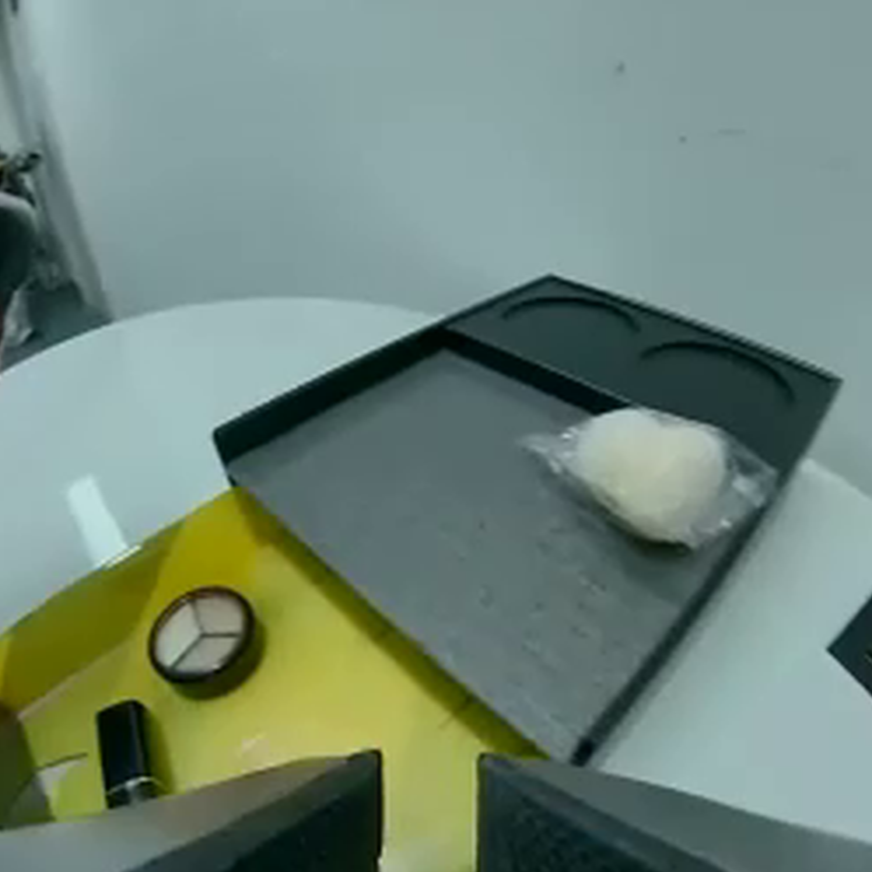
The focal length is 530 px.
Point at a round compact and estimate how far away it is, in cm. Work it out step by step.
Pixel: (208, 635)
Edge pixels: (167, 682), (246, 602)
Size in the image = sqrt((246 - 167)^2 + (682 - 602)^2) = 112 px
Actual size ≈ 4.8 cm
Distance = focal length * actual size / size in the image = 530 * 4.8 / 112 = 22.7 cm
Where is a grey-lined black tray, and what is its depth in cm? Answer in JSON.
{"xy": [393, 460], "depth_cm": 23.1}
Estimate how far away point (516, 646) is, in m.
0.16
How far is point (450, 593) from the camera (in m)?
0.18
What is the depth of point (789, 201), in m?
0.26
